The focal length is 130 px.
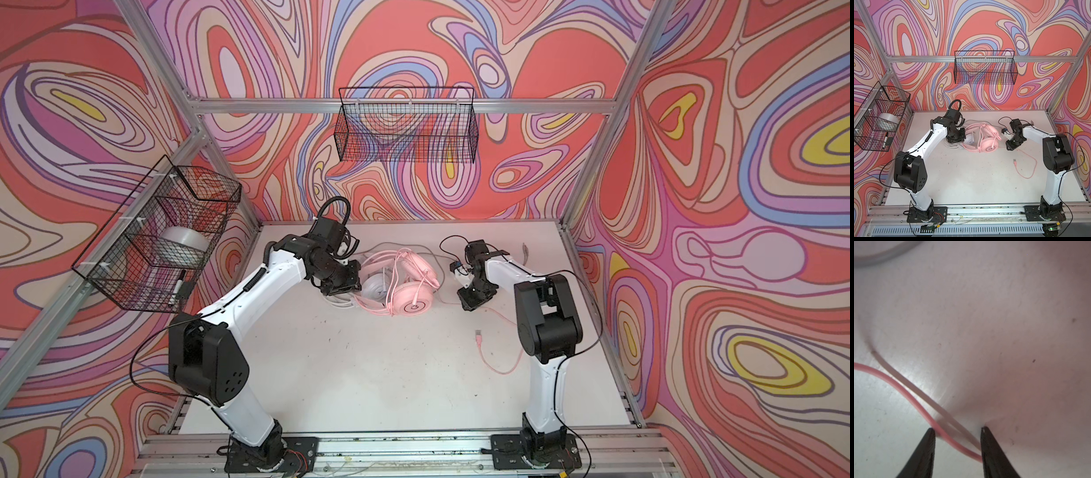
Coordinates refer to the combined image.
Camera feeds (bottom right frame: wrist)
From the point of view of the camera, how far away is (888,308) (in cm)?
7.4

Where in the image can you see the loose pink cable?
(858, 365)

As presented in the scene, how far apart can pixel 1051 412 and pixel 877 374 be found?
0.12 m

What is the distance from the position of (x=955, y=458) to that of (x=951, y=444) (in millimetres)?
13

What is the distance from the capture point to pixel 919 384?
0.09 metres

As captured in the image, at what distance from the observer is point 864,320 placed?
7.5 centimetres

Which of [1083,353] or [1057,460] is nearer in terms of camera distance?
[1083,353]

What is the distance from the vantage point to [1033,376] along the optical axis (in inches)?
3.47

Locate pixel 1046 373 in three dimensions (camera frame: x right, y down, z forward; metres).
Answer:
(0.045, 0.008, 0.088)

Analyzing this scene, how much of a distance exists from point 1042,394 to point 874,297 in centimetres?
11.8

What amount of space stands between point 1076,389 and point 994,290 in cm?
7.7

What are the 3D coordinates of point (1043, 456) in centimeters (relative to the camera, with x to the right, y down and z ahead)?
(5.1, 6.7, 10.5)

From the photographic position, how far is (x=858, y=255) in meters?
0.07

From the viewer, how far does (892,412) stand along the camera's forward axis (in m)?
0.09

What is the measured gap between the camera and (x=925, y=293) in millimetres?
73

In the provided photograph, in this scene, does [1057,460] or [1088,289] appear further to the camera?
[1057,460]

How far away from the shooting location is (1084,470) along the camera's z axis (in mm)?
109

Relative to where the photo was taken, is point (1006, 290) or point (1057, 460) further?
point (1057, 460)
